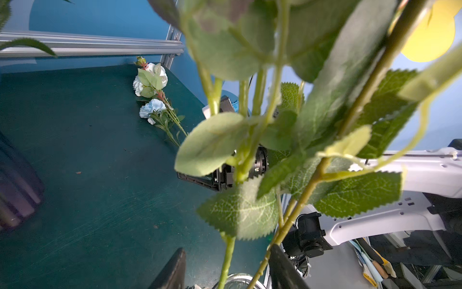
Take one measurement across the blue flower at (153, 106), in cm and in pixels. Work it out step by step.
Actual span ≈ 7.0 cm
Endpoints: (139, 115), (162, 102)
Span in the image = √((162 − 139)² + (115 − 102)²) = 26 px
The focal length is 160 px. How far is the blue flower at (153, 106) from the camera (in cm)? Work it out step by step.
Distance = focal length × actual span / span in the image = 160 × 7.0 / 26 = 43.1 cm
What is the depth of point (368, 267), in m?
0.66
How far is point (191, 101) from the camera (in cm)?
61.9
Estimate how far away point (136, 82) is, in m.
0.46
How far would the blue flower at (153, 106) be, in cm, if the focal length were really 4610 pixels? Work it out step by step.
Distance = focal length × actual span / span in the image = 4610 × 7.0 / 26 = 1241.2 cm
